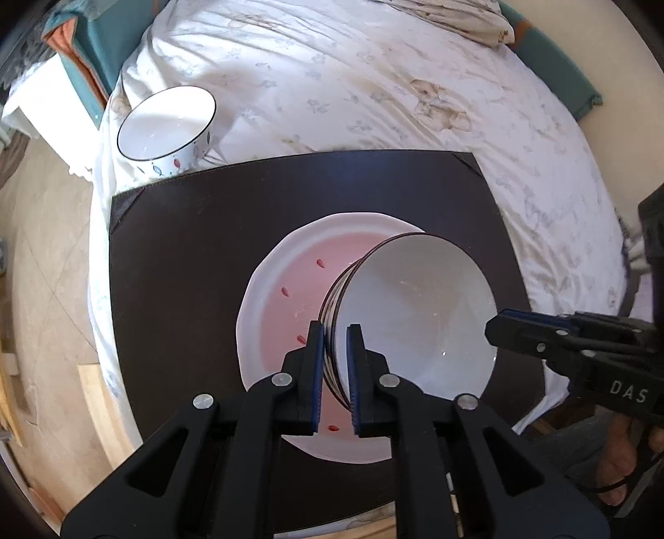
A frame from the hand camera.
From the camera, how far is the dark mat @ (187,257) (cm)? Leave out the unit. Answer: 20.6
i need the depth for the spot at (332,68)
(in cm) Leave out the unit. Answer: 31.2
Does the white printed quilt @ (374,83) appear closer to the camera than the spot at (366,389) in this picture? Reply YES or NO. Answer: NO
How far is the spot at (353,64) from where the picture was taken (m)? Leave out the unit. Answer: 0.324
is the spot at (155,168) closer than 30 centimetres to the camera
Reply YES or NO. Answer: YES
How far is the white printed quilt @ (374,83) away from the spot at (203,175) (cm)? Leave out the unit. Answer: 28.8
